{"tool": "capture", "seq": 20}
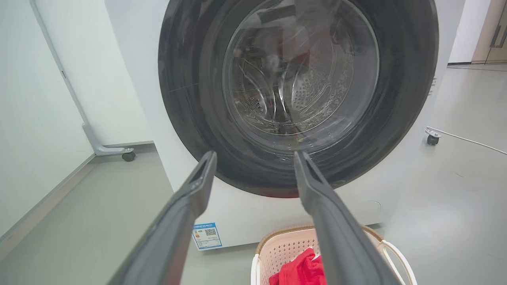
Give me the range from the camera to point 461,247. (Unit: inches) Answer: roughly 21.2in
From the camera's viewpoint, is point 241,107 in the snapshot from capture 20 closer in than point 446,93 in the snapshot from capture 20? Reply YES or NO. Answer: YES
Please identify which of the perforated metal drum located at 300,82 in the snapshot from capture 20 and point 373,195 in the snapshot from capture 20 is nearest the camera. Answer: the perforated metal drum located at 300,82 in the snapshot from capture 20
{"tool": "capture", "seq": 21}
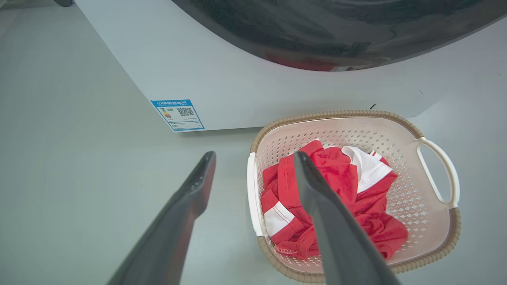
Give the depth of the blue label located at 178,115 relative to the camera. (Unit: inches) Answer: roughly 15.2in
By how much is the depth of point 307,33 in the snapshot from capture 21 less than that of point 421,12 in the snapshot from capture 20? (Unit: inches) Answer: 3.0in
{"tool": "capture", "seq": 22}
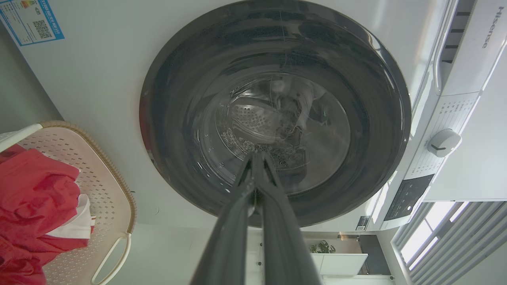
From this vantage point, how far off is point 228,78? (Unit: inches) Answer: roughly 12.3in
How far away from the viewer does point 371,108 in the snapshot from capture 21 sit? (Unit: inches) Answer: roughly 17.0in
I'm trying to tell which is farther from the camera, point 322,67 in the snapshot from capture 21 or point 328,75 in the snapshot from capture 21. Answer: point 328,75 in the snapshot from capture 21
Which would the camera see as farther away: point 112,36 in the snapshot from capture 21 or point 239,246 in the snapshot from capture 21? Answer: point 239,246 in the snapshot from capture 21
